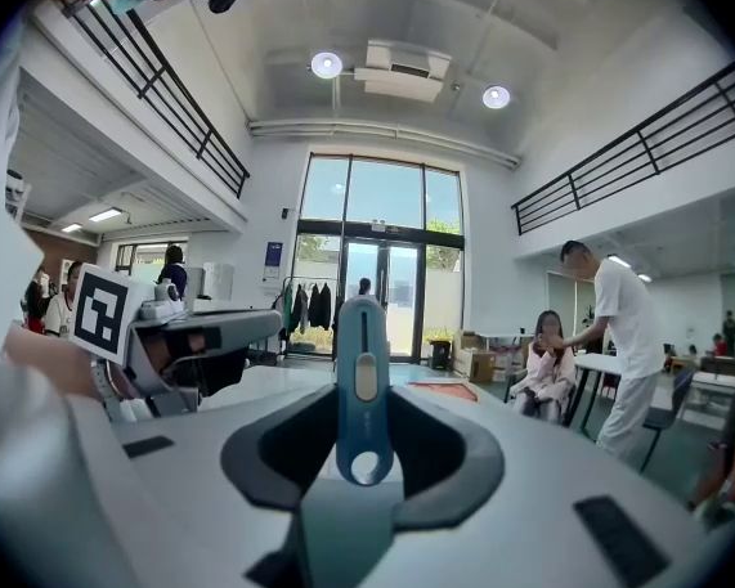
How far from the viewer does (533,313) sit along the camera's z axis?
3596mm

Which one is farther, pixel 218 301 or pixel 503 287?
pixel 503 287

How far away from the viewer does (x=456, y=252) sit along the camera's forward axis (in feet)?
12.662

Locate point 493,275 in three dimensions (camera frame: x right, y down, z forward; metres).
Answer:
(2.591, -0.373, 3.575)

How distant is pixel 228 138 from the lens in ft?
8.072

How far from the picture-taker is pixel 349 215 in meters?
3.706

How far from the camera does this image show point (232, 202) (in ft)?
8.906

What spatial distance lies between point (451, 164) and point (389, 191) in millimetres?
1600

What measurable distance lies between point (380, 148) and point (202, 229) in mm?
3986

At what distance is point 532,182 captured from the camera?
3.039 metres

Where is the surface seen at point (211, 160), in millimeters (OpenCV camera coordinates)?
(-2471, -2120, 2231)

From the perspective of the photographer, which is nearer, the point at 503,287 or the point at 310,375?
the point at 310,375

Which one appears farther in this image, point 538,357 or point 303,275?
point 303,275

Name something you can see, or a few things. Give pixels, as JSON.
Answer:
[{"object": "blue utility knife", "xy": [359, 377]}]

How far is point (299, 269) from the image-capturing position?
11.680 feet

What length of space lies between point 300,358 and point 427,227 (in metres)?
3.650

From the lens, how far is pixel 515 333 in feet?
10.647

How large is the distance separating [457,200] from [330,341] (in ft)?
13.507
